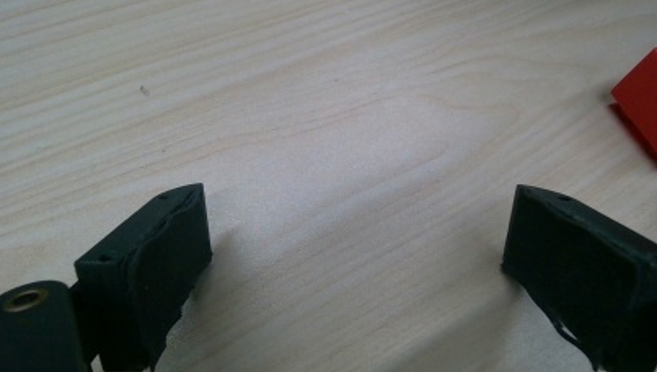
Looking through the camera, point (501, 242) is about ten centimetres away.
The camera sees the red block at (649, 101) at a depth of eleven centimetres.
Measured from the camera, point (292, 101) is thirteen centimetres away.
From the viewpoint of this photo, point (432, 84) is thirteen centimetres away.
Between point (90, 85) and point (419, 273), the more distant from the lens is point (90, 85).
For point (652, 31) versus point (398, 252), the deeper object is point (652, 31).
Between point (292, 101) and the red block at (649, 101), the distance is eleven centimetres.
